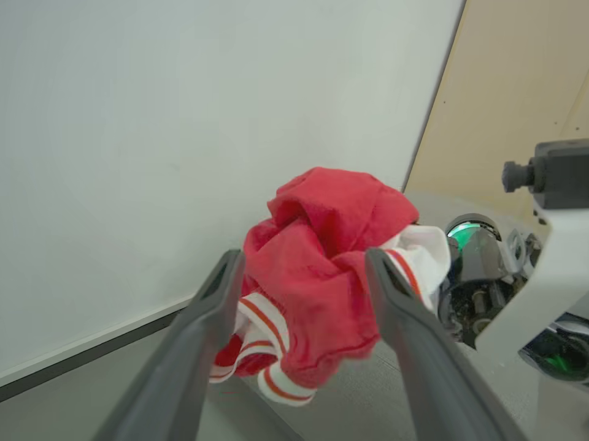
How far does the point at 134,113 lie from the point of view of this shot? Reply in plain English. The z-distance from the camera to the point at 134,113 is 55.8 cm.
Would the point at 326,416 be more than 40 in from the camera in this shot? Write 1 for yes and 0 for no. 0
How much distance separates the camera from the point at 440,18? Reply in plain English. The point at 440,18 has a depth from the camera of 134.8 cm.
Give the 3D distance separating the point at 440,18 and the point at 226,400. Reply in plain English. The vector from the point at 440,18 to the point at 226,400 has a length of 170.8 cm.
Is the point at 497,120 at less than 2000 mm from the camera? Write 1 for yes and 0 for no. 1
